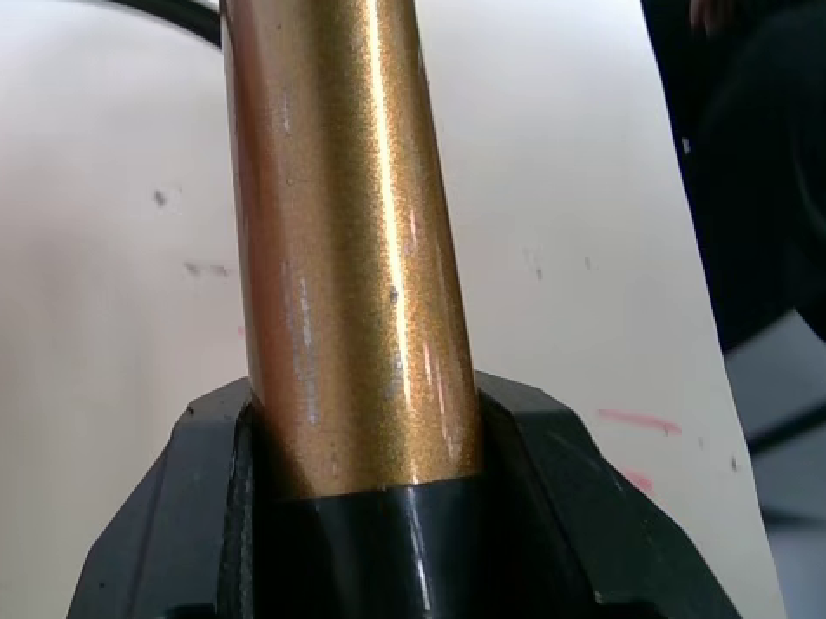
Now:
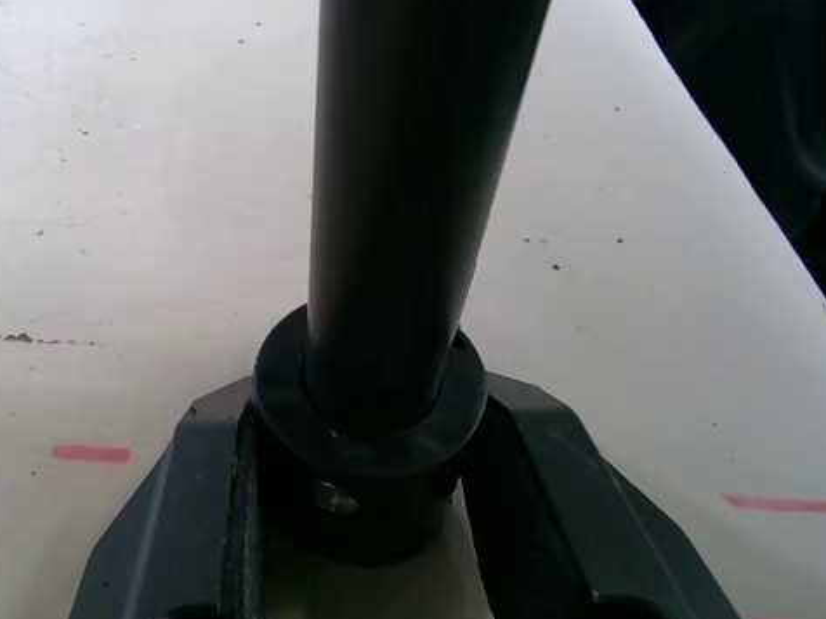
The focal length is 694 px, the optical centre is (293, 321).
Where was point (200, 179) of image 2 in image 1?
hidden
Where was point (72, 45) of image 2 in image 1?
hidden
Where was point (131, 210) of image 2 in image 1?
hidden
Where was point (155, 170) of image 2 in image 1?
hidden
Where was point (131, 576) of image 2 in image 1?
on the gripper
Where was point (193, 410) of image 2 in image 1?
on the gripper
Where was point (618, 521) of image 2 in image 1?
on the gripper
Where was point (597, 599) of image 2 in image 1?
on the gripper
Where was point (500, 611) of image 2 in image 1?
on the gripper
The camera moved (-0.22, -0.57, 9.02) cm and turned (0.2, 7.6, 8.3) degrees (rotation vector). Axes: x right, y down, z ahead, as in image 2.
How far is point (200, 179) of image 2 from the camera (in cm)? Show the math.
Match in image 1: hidden, so can't triangulate
Depth ≈ 14.5 cm
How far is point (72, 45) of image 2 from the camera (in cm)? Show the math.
Match in image 1: hidden, so can't triangulate
Depth ≈ 17.9 cm
